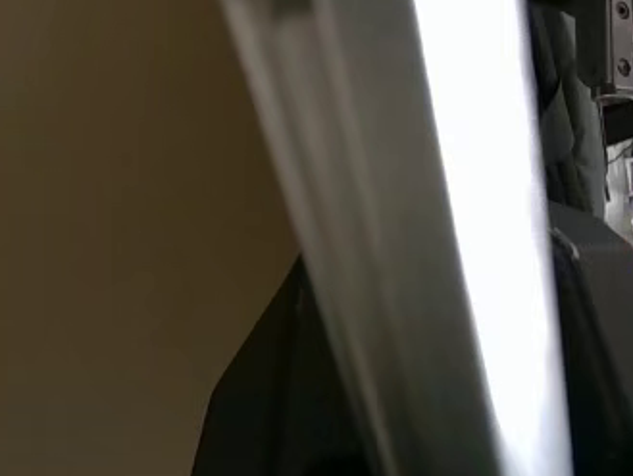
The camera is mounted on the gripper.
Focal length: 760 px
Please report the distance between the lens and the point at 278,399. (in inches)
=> It's about 2.7 in away.
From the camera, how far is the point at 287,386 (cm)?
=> Approximately 6.9 cm.
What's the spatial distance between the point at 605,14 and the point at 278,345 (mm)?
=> About 229 mm.
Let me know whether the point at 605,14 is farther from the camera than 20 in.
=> No.
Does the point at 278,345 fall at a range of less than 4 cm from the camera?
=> No.
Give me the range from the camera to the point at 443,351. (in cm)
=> 5.8 cm, roughly.
